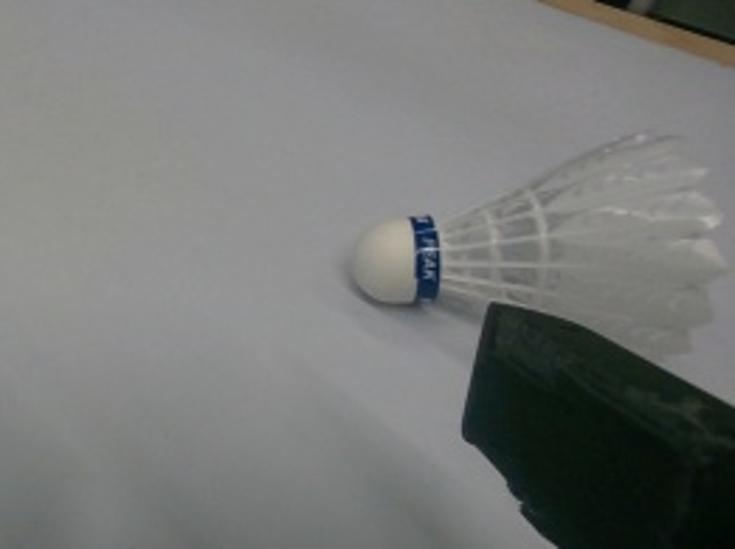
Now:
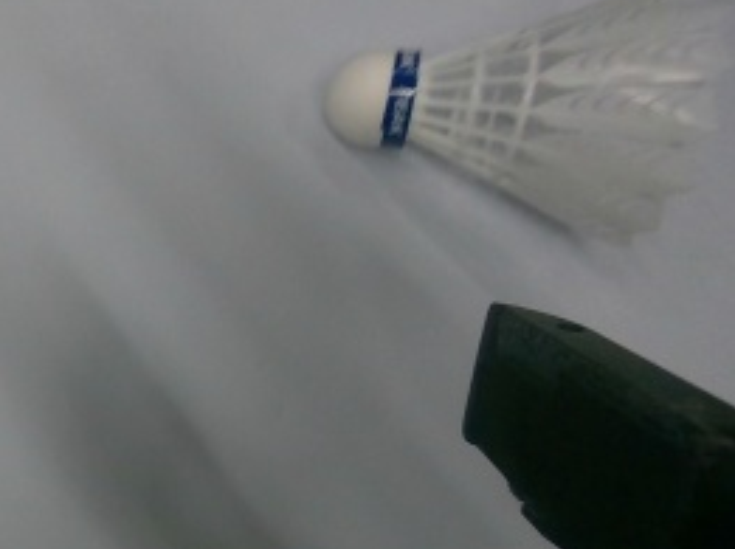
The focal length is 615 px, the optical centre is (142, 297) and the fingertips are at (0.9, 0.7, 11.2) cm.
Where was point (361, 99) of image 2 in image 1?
[388, 259]
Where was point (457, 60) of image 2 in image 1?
[466, 220]
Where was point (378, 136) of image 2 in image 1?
[412, 286]
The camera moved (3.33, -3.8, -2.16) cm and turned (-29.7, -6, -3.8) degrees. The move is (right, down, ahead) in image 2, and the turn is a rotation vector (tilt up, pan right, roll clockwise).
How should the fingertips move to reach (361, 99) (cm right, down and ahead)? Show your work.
Same point in image 1: (388, 259)
Lens distortion: small
With the camera's turn undone = (388, 259) rotated by (29.7, 6, 3.8) degrees = (539, -94)
Disparity in y = -94 - 99 = -193 px
Pixels from centre = -94 - 297 = -391 px
Depth = (focal length * move down - pixels from centre * move ahead) / disparity = (615 * (-3.8) - (-391) * (-2.16)) / (-193) = (-2337 - 844.56) / (-193) = -3181.56 / (-193) = 16.5 cm
Right of the camera = (x - centre x) * depth / focal length = (361 - 142) * 16.5 / 615 = 5.9 cm
Down from the camera = (y - centre y) * depth / focal length = (99 - 297) * 16.5 / 615 = -5.3 cm
Offset = (right, down, depth) - fingertips = (5.9, -5.3, 16.5) - (0.9, 0.7, 11.2) = (5.0, -6.0, 5.3) cm
Between the fingers? no
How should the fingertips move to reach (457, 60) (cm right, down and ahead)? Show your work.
Same point in image 1: (466, 220)
Lens distortion: small
With the camera's turn undone = (466, 220) rotated by (29.7, 6, 3.8) degrees = (665, -151)
Disparity in y = -151 - 60 = -211 px
Pixels from centre = -151 - 297 = -448 px
Depth = (focal length * move down - pixels from centre * move ahead) / disparity = (615 * (-3.8) - (-448) * (-2.16)) / (-211) = (-2337 - 967.68) / (-211) = -3304.68 / (-211) = 15.7 cm
Right of the camera = (x - centre x) * depth / focal length = (457 - 142) * 15.7 / 615 = 8.0 cm
Down from the camera = (y - centre y) * depth / focal length = (60 - 297) * 15.7 / 615 = -6.1 cm
Offset = (right, down, depth) - fingertips = (8.0, -6.1, 15.7) - (0.9, 0.7, 11.2) = (7.1, -6.8, 4.5) cm
Between the fingers? no
